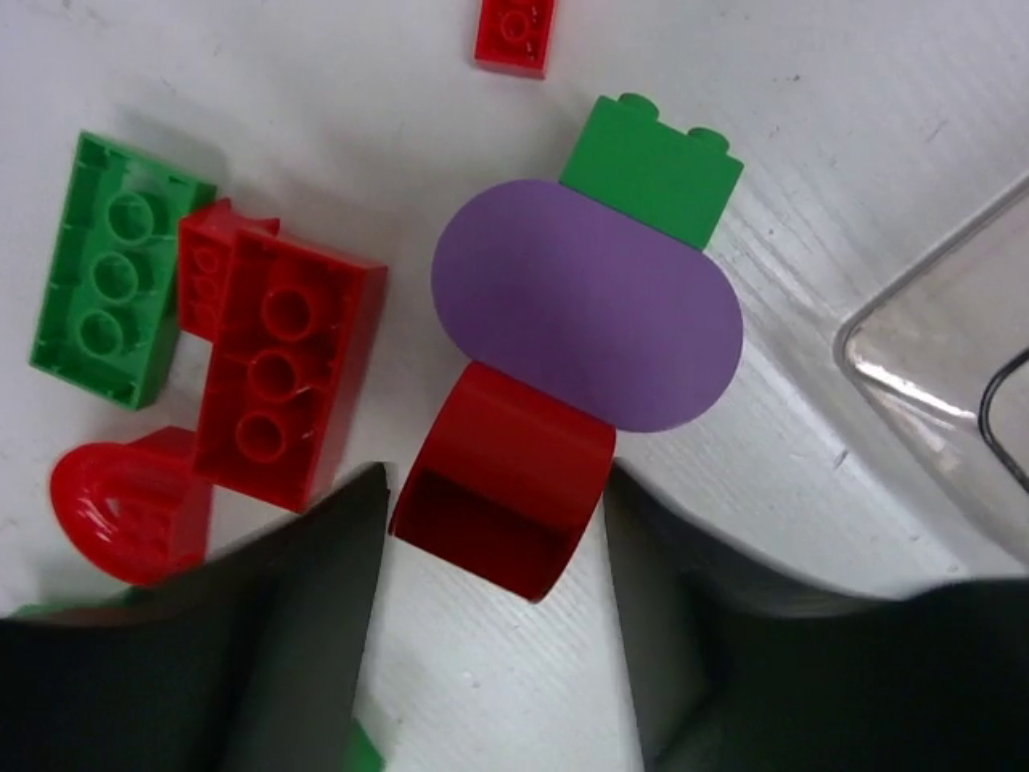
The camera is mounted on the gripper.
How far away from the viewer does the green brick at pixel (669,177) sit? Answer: 12.2 centimeters.
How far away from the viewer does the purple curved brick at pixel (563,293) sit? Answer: 12.1 centimeters.
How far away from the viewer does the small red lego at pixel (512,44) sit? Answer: 14.1 centimeters.
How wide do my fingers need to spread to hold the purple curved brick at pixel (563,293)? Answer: 3.6 centimeters.
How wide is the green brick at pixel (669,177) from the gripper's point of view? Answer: 1.9 centimeters.
